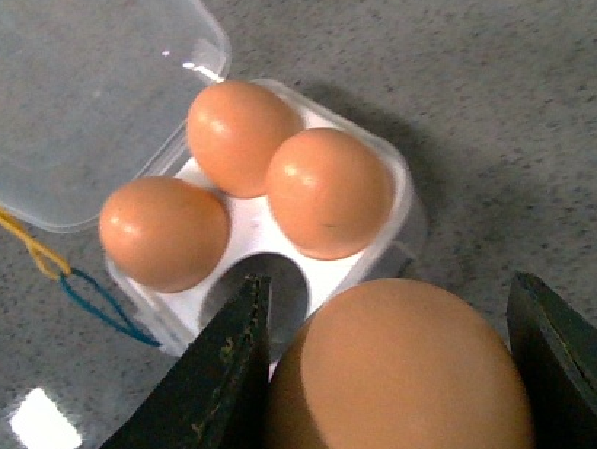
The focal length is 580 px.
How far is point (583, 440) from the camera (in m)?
0.071
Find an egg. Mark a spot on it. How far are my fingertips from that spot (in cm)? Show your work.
Where the fingertips would meet: pixel (375, 294), depth ≈ 10.0 cm
Egg: pixel (398, 407), depth ≈ 7.4 cm
Ahead = object depth − fingertip depth = 7.4 − 10.0 = -2.6 cm
Right of the fingertips ≈ 0.1 cm
Down from the fingertips ≈ 0.9 cm
Distance = √(ahead² + right² + down²) = √((-2.6)² + 0.1² + 0.9²) = 2.8 cm
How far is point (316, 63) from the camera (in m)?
0.293
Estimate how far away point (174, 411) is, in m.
0.067
